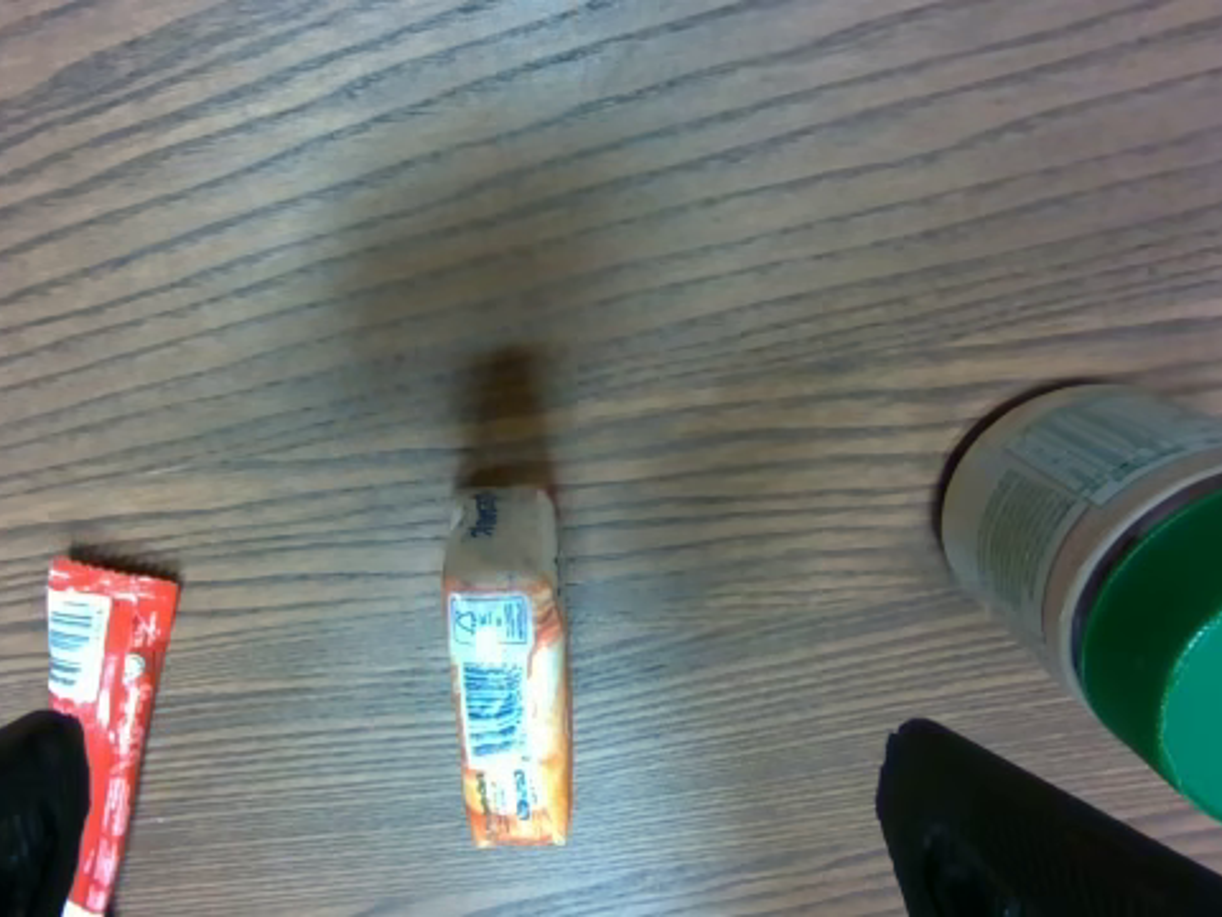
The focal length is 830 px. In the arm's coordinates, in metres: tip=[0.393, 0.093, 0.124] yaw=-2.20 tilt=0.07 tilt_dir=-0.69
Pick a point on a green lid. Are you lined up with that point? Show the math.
Green lid: at (1195, 653)
Spot straight below the gripper: (490, 414)
Error right in the picture ≈ 0.121 m
Error up in the picture ≈ -0.015 m
Picture right, in the arm's axes = (cos(yaw), sin(yaw)) = (cos(-2.20), sin(-2.20)) = (-0.589, -0.808)
Picture up, in the arm's axes = (-sin(yaw), cos(yaw)) = (0.808, -0.589)
Move = error right * picture right + error up * picture up = 0.121 * (-0.589, -0.808) + (-0.015) * (0.808, -0.589) = (-0.083, -0.089) m
Goal = tip + move = (0.393, 0.093) + (-0.083, -0.089) = (0.310, 0.004) m
Length of the move = sqrt((-0.083)^2 + (-0.089)^2) = 0.122 m
Lined up (within 0.02 m)? 0.122 >= 0.02, so no
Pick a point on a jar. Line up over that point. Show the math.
Jar: at (1126, 508)
Spot straight below the gripper: (490, 414)
Error right in the picture ≈ 0.125 m
Error up in the picture ≈ 0.000 m
Picture right, in the arm's axes = (cos(yaw), sin(yaw)) = (cos(-2.20), sin(-2.20)) = (-0.589, -0.808)
Picture up, in the arm's axes = (-sin(yaw), cos(yaw)) = (0.808, -0.589)
Move = error right * picture right + error up * picture up = 0.125 * (-0.589, -0.808) + 0.000 * (0.808, -0.589) = (-0.074, -0.101) m
Goal = tip + move = (0.393, 0.093) + (-0.074, -0.101) = (0.319, -0.008) m
Length of the move = sqrt((-0.074)^2 + (-0.101)^2) = 0.125 m
Lined up before moving (within 0.02 m)? 0.125 >= 0.02, so no
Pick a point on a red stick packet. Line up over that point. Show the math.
Red stick packet: at (108, 607)
Spot straight below the gripper: (490, 414)
Error right in the picture ≈ -0.105 m
Error up in the picture ≈ -0.054 m
Picture right, in the arm's axes = (cos(yaw), sin(yaw)) = (cos(-2.20), sin(-2.20)) = (-0.589, -0.808)
Picture up, in the arm's axes = (-sin(yaw), cos(yaw)) = (0.808, -0.589)
Move = error right * picture right + error up * picture up = -0.105 * (-0.589, -0.808) + (-0.054) * (0.808, -0.589) = (0.018, 0.117) m
Goal = tip + move = (0.393, 0.093) + (0.018, 0.117) = (0.411, 0.210) m
Length of the move = sqrt(0.018^2 + 0.117^2) = 0.118 m
Lined up before moving (within 0.02 m)? 0.118 >= 0.02, so no
